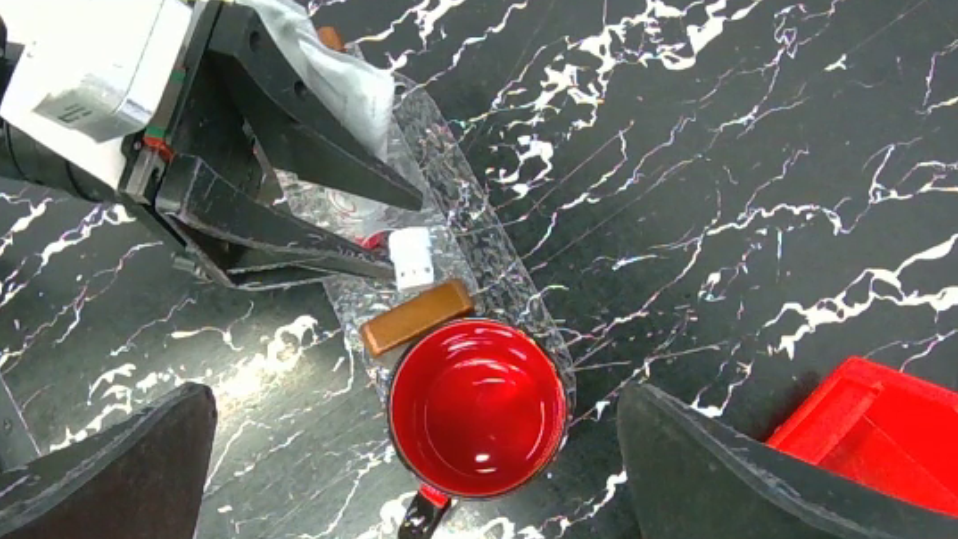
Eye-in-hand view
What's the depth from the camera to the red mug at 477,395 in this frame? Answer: That's 37.3cm.
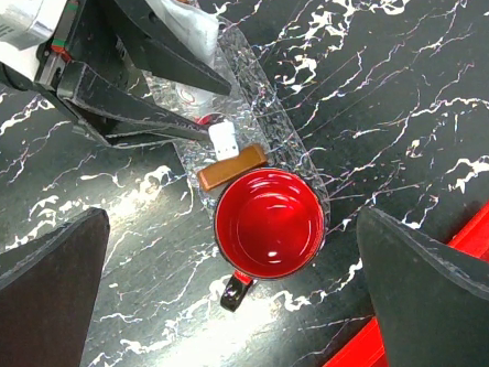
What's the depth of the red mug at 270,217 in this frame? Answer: That's 37.4cm.
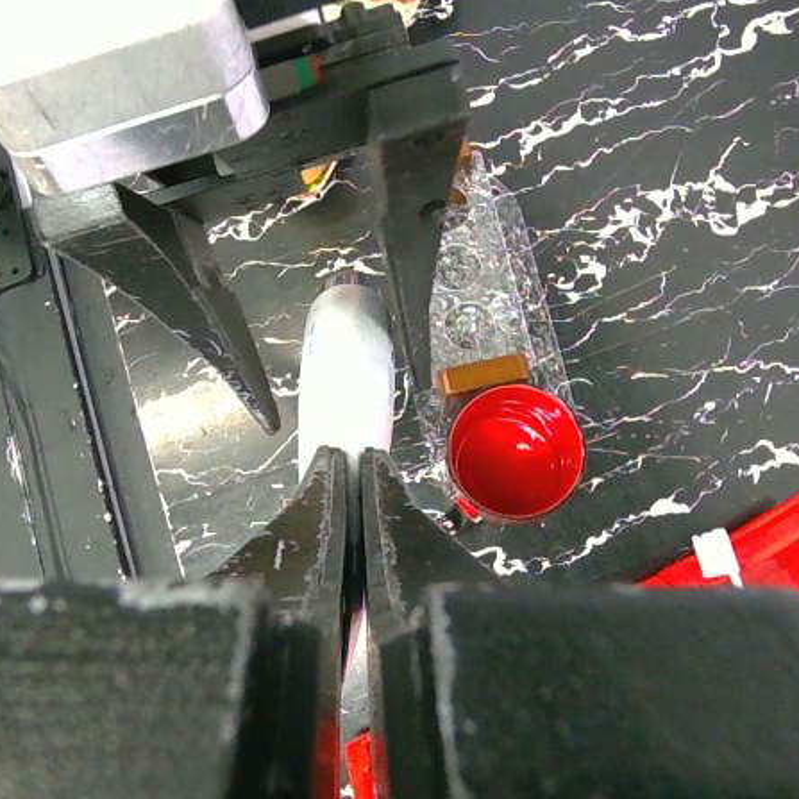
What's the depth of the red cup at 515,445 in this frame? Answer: That's 48.0cm.
